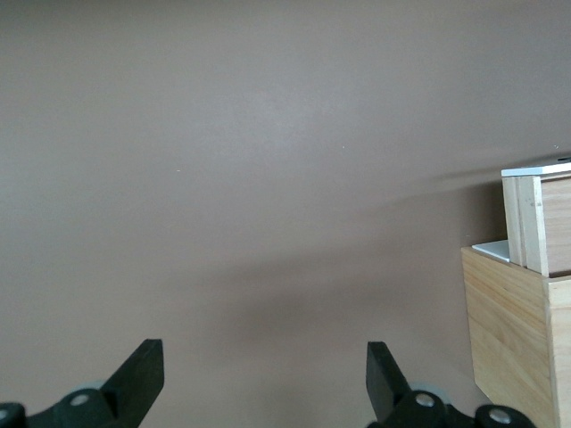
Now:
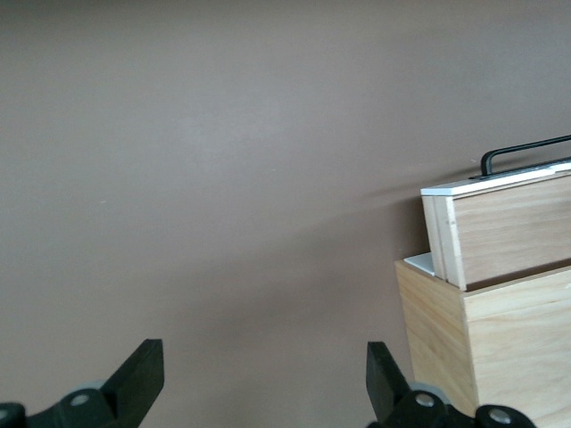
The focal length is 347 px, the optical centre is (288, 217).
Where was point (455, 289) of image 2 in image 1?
[536, 275]
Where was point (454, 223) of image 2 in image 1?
[540, 205]
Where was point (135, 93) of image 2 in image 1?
[214, 66]
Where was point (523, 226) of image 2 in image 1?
out of view
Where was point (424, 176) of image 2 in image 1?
[500, 160]
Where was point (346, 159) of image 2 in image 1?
[418, 139]
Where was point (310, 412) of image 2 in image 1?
[362, 393]
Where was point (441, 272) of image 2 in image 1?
[518, 258]
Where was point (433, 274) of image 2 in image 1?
[508, 260]
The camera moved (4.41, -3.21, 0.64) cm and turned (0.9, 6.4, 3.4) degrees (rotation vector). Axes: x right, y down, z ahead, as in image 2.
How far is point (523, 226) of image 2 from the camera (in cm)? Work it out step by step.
Match in image 1: out of view, so can't triangulate
Depth ~ 50.2 cm
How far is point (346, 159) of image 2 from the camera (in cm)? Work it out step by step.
Match in image 1: (418, 139)
Lens distortion: small
Without the rotation = (418, 139) rotated by (-0.9, -6.4, -3.4) degrees = (371, 141)
Parallax in x = 371 - 346 = 25 px
Pixels from centre = 371 - 288 = 83 px
Depth = (focal length * move right - pixels from centre * move ahead) / parallax = (347 * 4.41 - 83 * 0.64) / 25 = (1530.27 - 53.12) / 25 = 1477.15 / 25 = 59.1 cm
